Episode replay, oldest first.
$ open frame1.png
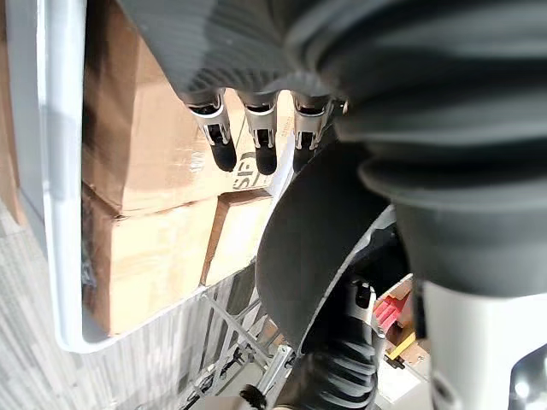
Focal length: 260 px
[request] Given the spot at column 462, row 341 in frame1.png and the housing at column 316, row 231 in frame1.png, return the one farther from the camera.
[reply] the housing at column 316, row 231 in frame1.png
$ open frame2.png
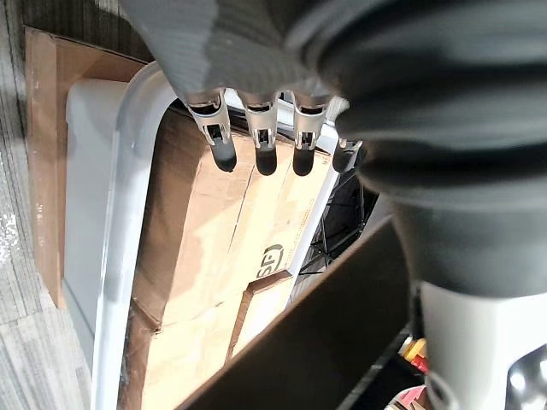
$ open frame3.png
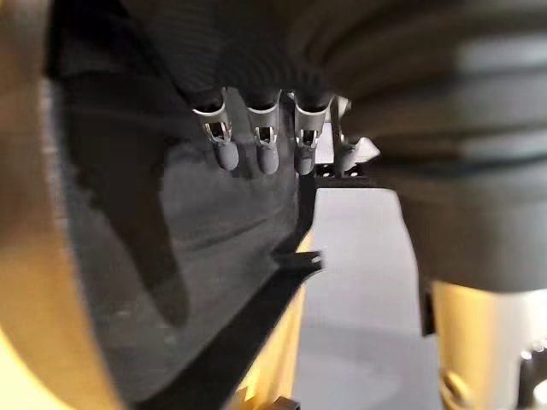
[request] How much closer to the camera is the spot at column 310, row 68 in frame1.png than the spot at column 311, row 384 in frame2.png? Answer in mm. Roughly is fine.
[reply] 25 millimeters
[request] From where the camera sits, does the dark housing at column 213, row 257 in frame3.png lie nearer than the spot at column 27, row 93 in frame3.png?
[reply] no
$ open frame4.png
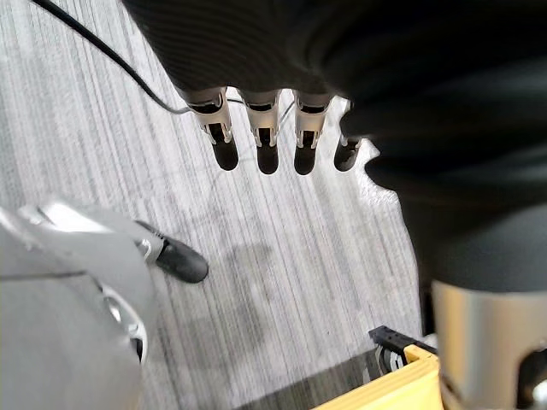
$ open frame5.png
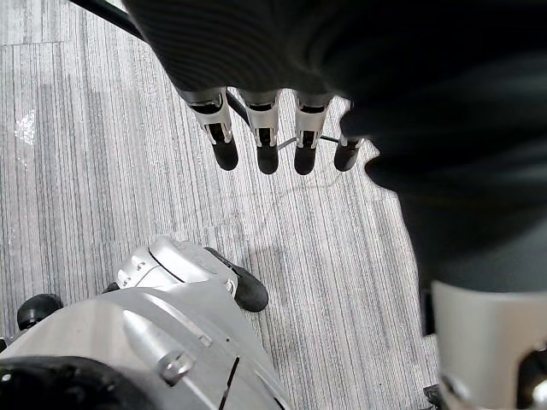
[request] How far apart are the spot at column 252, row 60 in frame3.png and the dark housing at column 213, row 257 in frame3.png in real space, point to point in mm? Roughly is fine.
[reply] about 121 millimeters
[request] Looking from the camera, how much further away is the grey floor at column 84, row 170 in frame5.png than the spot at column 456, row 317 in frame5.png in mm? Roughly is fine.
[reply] about 455 millimeters
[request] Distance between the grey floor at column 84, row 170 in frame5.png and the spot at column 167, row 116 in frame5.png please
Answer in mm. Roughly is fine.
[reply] about 200 millimeters
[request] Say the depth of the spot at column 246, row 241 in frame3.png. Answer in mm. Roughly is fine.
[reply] about 197 millimeters
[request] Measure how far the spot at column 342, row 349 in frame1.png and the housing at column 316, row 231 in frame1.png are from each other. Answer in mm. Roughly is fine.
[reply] about 101 millimeters
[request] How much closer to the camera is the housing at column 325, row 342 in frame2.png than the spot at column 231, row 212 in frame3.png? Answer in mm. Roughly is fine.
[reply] 86 millimeters
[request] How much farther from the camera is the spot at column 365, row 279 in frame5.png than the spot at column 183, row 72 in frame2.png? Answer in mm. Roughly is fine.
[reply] 506 millimeters
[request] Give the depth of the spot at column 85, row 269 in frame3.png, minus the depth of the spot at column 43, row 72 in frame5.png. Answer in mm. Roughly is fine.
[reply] -433 millimeters
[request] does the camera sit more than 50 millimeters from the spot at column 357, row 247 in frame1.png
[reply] yes
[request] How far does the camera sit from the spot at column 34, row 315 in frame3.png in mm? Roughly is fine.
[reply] about 70 millimeters
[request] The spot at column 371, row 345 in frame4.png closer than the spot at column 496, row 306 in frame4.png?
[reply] no
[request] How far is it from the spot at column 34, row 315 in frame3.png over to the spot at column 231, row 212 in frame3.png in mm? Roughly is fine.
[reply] about 119 millimeters
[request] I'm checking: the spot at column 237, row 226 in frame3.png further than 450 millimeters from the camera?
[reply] no
